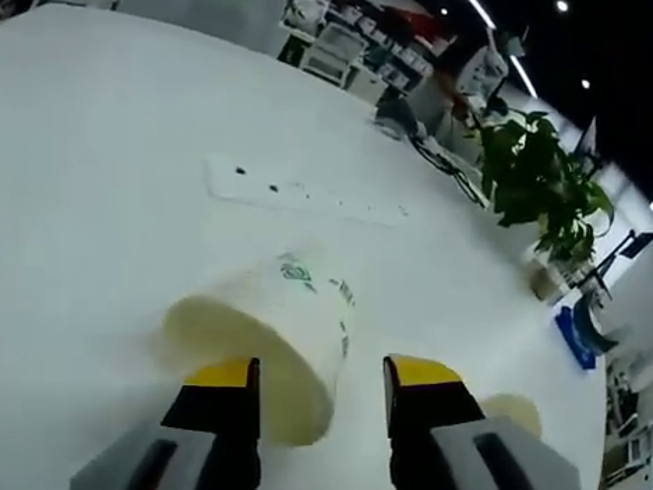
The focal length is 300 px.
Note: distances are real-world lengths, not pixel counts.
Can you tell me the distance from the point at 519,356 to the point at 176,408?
0.40m

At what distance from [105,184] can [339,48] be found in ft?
9.32

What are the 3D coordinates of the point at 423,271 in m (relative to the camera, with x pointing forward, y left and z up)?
(0.315, -0.107, -0.030)

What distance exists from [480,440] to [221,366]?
84mm

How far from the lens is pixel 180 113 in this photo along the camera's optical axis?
0.873 feet

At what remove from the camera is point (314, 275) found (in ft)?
0.41

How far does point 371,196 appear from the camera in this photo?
1.238 ft

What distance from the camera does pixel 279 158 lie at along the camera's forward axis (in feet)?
1.02

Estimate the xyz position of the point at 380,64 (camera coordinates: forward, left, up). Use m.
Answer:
(3.428, -0.747, 2.419)

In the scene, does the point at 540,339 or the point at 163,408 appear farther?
the point at 540,339

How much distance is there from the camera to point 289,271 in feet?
0.39

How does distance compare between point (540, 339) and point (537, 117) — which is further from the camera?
point (537, 117)

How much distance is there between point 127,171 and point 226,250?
0.10 m

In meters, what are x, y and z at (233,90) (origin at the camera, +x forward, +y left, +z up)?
(0.381, 0.138, 0.229)

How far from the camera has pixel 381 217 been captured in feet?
1.15

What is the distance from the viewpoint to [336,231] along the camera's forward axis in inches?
10.93

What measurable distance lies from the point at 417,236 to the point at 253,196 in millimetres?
223

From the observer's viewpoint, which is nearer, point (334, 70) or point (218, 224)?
point (218, 224)

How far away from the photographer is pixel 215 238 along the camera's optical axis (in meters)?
0.19

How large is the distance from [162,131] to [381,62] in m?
4.04

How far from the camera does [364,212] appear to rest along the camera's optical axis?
1.090 ft

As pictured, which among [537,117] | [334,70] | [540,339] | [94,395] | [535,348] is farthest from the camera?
[334,70]

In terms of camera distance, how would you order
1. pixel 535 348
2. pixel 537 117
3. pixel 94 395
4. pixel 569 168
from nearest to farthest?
pixel 94 395 < pixel 535 348 < pixel 569 168 < pixel 537 117
